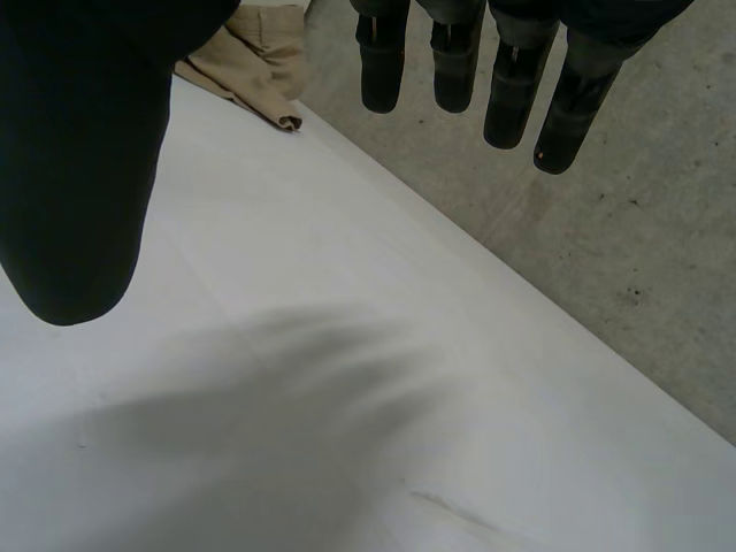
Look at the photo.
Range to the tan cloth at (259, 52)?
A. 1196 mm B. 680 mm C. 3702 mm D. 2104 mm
B
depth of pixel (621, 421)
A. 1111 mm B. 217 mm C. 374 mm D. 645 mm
C
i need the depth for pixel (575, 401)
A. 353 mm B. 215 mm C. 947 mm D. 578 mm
A
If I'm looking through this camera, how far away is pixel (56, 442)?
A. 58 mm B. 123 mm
B
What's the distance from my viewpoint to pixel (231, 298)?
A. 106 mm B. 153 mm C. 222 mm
C
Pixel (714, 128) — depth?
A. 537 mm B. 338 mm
A
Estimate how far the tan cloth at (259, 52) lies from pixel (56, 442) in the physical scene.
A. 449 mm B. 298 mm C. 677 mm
C
